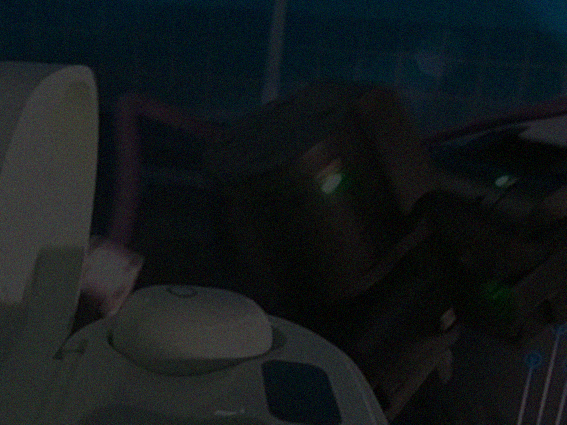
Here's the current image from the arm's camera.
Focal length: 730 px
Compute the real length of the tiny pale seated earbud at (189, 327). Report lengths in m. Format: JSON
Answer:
{"value_m": 0.021}
